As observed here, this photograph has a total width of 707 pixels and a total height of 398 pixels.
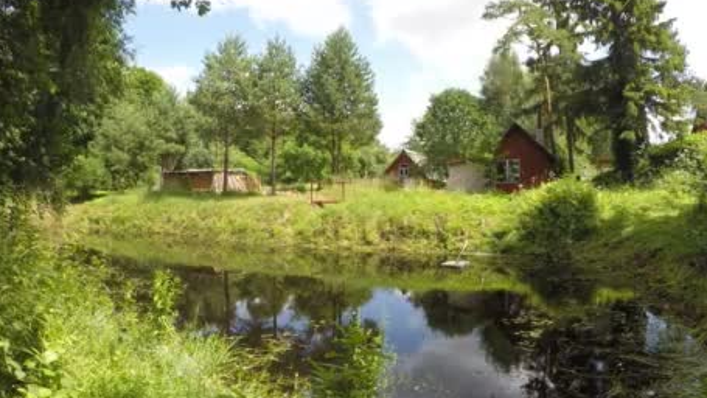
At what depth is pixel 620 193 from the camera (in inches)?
773

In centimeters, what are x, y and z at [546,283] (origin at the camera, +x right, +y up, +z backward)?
(476, -209, -1407)

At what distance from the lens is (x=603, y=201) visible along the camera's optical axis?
18.3m

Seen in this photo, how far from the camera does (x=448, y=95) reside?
184 feet

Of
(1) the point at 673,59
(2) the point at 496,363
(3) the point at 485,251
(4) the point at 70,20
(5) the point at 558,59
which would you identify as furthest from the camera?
(5) the point at 558,59

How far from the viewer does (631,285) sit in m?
12.4

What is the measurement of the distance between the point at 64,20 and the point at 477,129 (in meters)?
44.2

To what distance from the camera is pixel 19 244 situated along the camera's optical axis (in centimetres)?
609

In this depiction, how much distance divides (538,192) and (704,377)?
1216 cm

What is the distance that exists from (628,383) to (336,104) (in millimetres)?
27740

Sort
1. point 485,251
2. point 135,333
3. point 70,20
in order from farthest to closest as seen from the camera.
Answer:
point 485,251 > point 135,333 > point 70,20

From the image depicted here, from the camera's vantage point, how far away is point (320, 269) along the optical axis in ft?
57.8

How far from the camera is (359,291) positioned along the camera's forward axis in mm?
14534

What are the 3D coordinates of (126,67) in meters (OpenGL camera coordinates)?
(-4.77, 2.77, -12.52)

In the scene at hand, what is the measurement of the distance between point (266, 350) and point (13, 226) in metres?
4.31

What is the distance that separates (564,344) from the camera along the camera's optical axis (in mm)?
9158

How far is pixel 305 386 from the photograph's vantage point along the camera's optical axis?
7024mm

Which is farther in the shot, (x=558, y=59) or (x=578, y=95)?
(x=558, y=59)

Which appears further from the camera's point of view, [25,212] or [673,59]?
[673,59]

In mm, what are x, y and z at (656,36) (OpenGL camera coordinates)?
(12497, 6694, -23241)

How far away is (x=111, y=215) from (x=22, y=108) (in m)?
26.8

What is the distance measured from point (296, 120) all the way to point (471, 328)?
22.9m

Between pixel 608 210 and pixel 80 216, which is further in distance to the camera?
pixel 80 216
